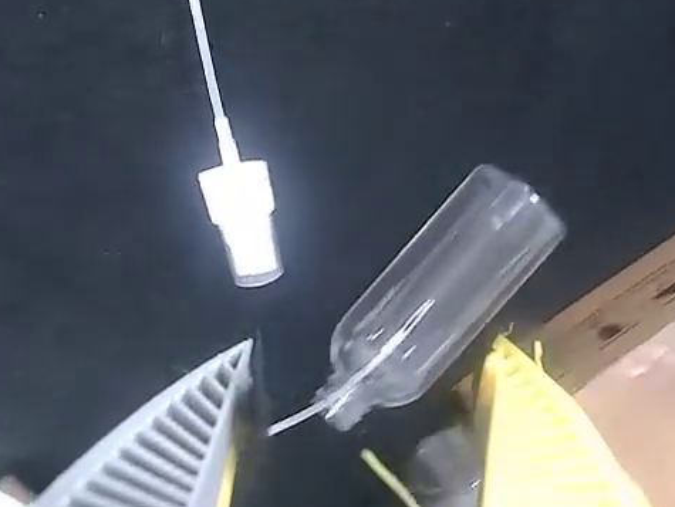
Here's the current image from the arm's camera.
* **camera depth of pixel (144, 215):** 24.2 centimetres
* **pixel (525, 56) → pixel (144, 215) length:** 16.5 centimetres
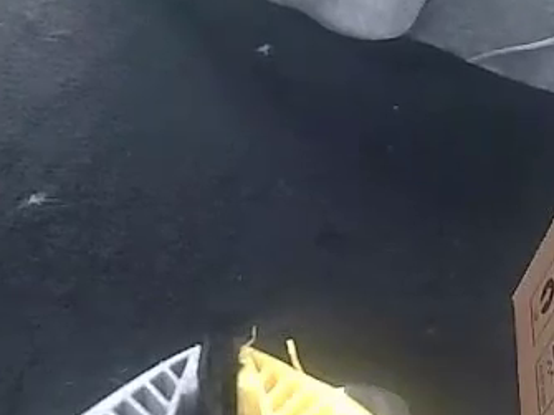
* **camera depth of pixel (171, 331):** 26.3 centimetres
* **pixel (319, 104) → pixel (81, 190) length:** 13.7 centimetres
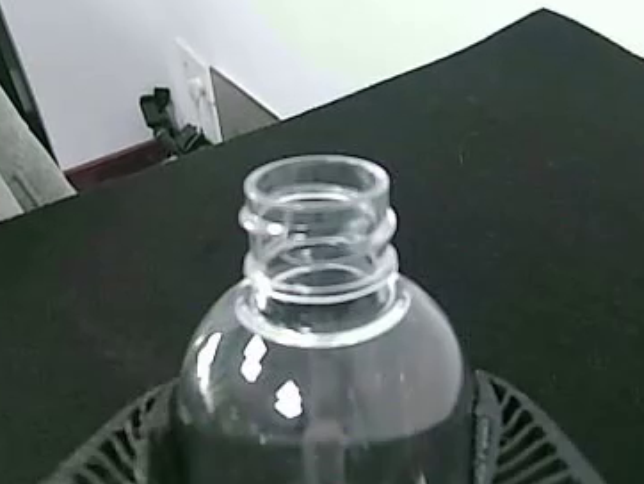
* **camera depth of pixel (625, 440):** 28.2 centimetres
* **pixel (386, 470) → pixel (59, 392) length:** 26.8 centimetres
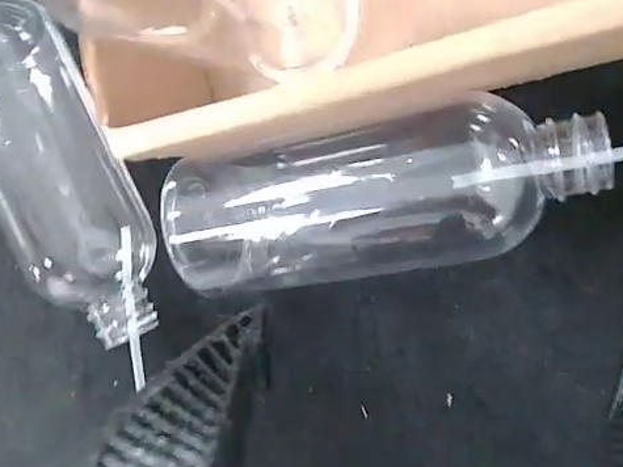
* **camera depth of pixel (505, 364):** 17.4 centimetres
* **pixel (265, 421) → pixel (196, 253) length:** 7.0 centimetres
